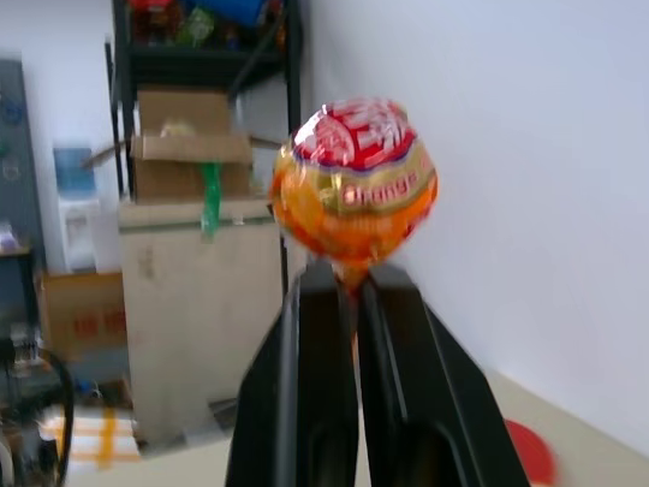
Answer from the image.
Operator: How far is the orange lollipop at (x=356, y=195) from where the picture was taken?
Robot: about 83 millimetres
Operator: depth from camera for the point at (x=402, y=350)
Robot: about 68 millimetres
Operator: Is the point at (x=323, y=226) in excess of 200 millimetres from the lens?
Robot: no
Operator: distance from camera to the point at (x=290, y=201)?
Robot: about 89 millimetres
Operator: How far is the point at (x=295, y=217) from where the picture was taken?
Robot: about 89 millimetres
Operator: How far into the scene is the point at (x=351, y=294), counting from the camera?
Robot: about 88 millimetres
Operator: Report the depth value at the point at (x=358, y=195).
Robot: about 83 millimetres
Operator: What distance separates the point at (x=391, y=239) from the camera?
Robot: about 86 millimetres
